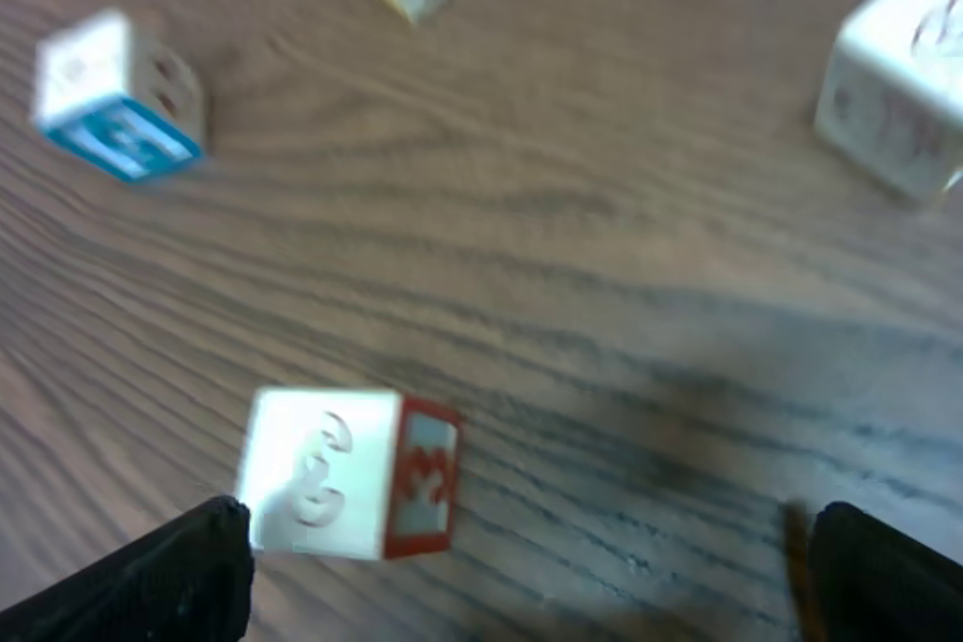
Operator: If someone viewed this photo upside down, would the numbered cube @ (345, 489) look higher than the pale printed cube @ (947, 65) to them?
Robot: yes
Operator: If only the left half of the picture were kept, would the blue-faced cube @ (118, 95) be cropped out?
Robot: no
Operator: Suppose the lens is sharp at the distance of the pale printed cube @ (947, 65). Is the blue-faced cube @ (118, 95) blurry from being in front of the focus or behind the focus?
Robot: behind the focus
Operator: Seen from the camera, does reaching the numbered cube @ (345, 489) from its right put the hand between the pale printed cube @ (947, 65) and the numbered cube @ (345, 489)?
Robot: yes
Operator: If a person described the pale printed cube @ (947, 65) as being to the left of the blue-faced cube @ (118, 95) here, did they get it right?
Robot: no
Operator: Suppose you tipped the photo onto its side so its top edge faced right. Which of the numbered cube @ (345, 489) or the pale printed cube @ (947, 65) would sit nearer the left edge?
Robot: the numbered cube
